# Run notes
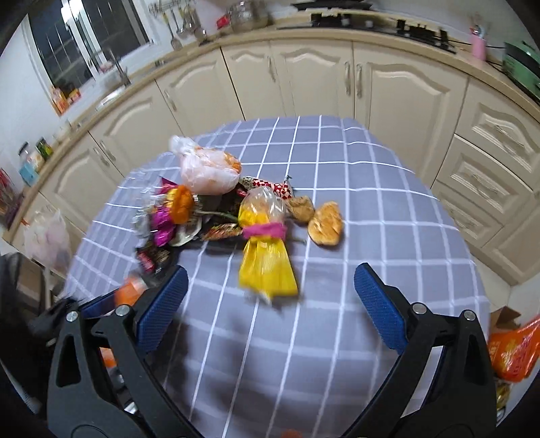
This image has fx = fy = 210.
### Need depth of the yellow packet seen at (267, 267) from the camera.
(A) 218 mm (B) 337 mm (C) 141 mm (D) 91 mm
(C)

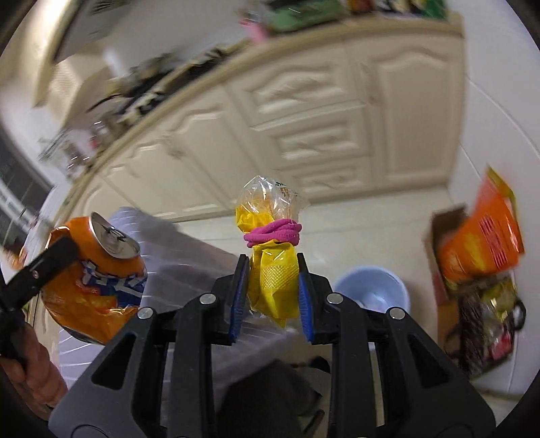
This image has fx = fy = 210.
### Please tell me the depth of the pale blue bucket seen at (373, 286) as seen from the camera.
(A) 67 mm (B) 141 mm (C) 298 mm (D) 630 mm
(D)

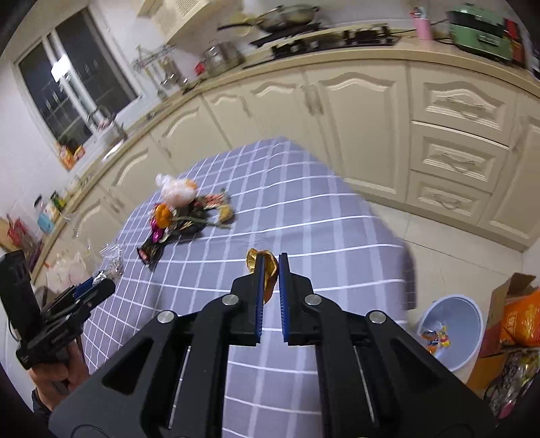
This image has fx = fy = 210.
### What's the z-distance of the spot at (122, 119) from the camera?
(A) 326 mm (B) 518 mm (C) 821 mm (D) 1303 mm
(D)

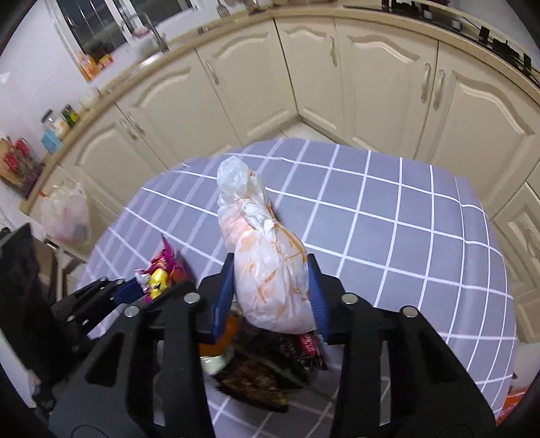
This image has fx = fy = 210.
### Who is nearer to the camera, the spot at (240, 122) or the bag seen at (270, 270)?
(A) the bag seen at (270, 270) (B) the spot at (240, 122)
(A)

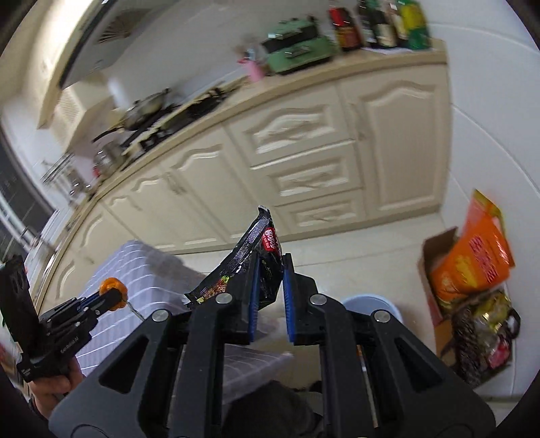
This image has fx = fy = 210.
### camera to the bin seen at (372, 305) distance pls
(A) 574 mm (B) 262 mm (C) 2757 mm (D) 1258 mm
(A)

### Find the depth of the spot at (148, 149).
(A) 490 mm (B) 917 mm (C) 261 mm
(B)

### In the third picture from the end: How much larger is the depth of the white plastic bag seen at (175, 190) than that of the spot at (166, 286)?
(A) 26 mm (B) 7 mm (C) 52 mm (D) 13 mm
(C)

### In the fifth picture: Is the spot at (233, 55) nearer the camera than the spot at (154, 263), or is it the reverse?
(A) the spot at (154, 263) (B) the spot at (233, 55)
(A)

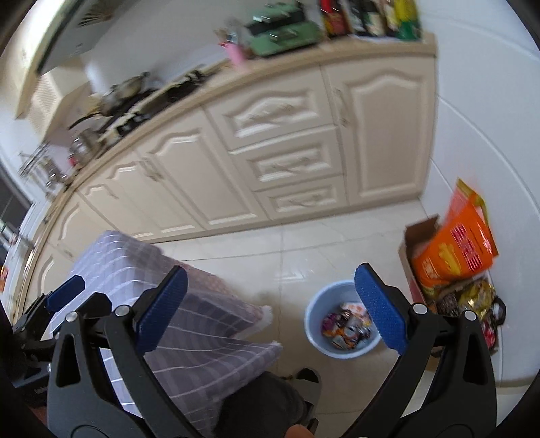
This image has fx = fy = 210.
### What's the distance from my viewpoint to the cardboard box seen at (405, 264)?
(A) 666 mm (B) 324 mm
(A)

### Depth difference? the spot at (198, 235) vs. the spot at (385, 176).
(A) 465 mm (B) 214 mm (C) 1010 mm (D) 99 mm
(A)

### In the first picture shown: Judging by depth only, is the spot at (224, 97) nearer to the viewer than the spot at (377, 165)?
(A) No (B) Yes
(A)

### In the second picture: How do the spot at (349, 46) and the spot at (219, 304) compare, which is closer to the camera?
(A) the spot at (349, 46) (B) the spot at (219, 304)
(B)

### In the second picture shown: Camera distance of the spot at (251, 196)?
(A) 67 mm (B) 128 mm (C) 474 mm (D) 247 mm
(B)

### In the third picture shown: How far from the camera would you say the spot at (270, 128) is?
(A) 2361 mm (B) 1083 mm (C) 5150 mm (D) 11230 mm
(B)

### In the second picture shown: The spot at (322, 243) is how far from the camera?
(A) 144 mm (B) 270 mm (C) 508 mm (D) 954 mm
(D)

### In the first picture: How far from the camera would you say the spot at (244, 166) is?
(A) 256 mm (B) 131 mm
(A)

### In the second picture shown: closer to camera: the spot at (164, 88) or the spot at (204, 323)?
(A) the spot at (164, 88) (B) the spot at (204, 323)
(B)

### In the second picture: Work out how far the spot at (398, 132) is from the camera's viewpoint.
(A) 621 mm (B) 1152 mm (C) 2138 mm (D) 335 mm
(A)

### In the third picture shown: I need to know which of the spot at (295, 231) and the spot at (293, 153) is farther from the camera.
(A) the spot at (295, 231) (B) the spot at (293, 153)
(B)

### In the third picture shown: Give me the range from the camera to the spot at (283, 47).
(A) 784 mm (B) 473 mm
(A)

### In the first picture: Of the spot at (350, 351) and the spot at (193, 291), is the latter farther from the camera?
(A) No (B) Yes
(B)

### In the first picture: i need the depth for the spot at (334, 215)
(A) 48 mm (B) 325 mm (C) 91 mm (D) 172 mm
(D)

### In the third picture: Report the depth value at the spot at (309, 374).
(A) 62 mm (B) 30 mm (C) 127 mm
(C)

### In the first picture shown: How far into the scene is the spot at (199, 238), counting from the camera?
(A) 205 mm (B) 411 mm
(A)

